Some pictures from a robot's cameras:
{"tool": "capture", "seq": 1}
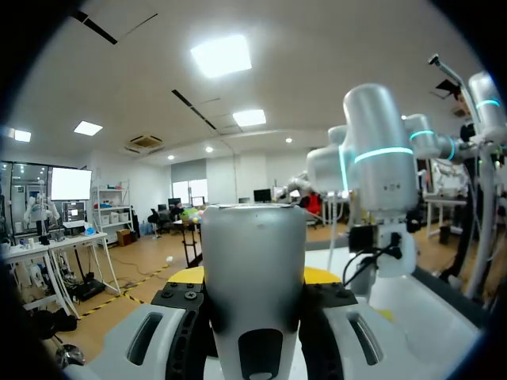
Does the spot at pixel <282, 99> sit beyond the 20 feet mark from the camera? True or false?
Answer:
false
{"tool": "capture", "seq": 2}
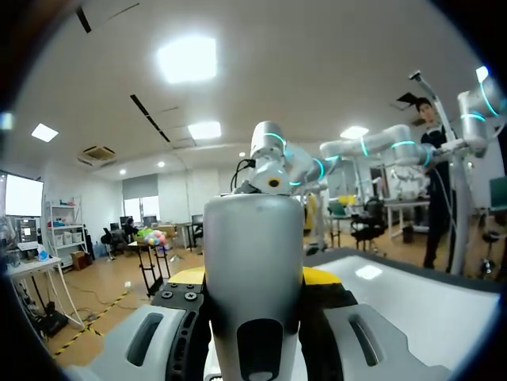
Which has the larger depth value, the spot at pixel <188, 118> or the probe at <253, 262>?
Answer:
the spot at pixel <188, 118>
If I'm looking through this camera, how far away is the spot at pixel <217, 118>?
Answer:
roughly 8.8 feet
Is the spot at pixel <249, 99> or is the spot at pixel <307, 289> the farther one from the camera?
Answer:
the spot at pixel <249, 99>
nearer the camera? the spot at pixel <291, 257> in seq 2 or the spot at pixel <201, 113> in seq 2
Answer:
the spot at pixel <291, 257> in seq 2
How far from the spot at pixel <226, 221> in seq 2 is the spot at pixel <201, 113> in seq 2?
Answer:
roughly 9.5 feet
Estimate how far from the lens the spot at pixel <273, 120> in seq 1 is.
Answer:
roughly 11.2 feet
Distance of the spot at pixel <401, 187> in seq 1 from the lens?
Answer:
roughly 0.5 feet
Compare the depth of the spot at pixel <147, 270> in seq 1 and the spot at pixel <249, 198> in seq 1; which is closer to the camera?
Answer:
the spot at pixel <147, 270> in seq 1
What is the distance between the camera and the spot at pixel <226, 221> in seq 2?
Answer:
roughly 0.2 feet
